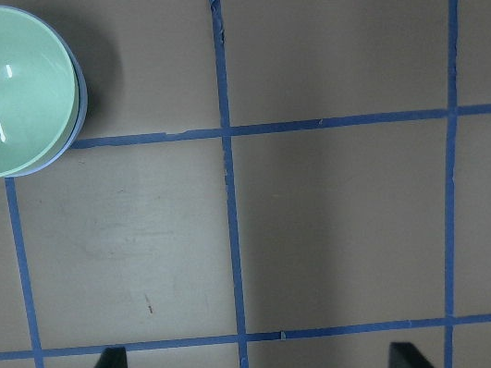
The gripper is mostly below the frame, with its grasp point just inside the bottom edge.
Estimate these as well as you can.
How far forward until the jaws are level with the bowl seen at (x=4, y=103)? About 29.8cm
Tell me whether the bowl seen at (x=4, y=103) is above or below the gripper axis in the wrist view, and how far. Up 12.6cm
Which way is the bowl seen at (x=4, y=103) from the gripper, left or right? Left
